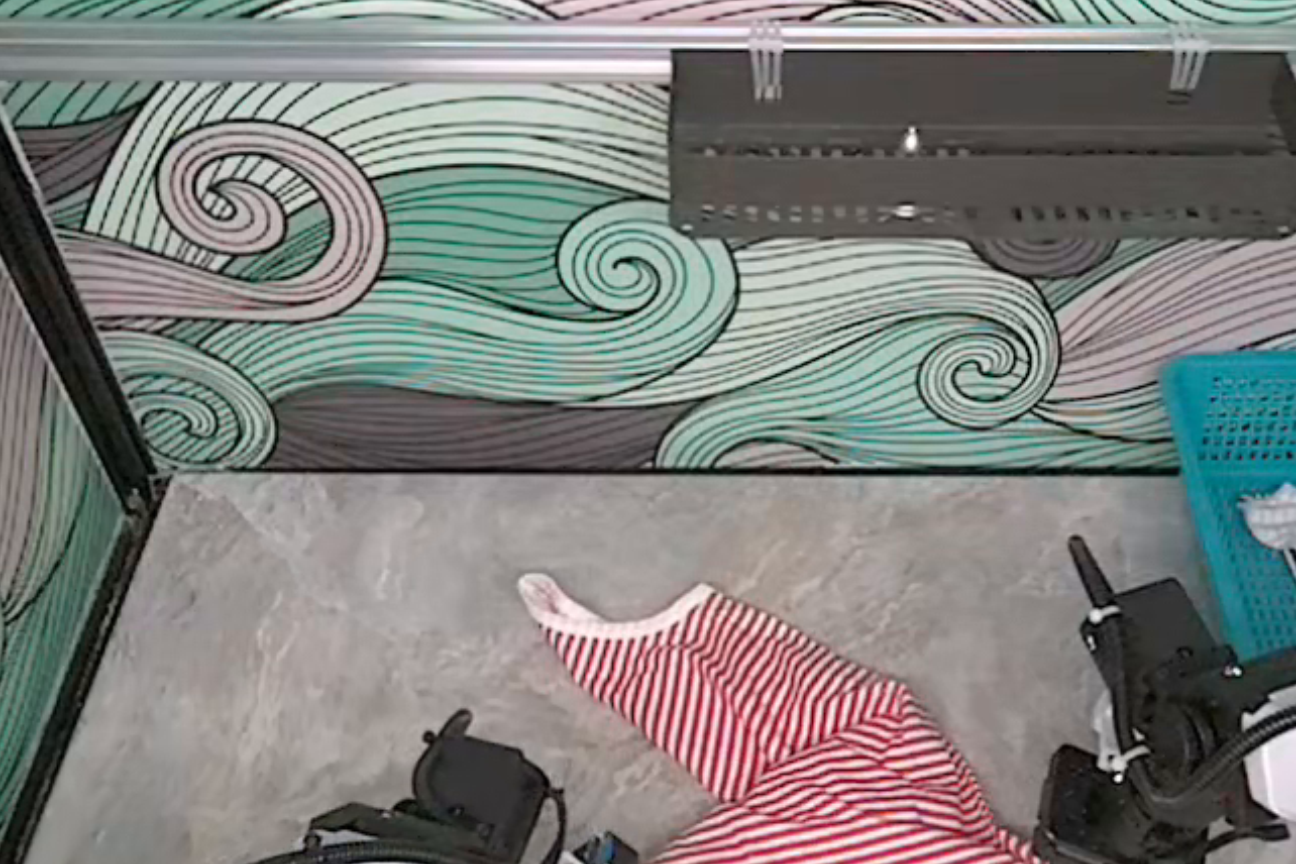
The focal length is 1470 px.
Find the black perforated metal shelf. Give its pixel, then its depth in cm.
(1185, 138), 97.0 cm
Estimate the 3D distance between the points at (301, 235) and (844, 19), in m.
0.43
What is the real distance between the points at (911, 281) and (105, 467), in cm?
68.4
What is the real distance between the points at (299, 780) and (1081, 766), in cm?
54.9
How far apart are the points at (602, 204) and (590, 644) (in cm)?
32.5
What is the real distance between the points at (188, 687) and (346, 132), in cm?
42.4
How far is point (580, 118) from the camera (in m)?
1.02
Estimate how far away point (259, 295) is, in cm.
114.5
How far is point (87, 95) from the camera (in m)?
1.01
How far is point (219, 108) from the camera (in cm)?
102.1
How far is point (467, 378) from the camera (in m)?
1.22
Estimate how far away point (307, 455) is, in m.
1.27
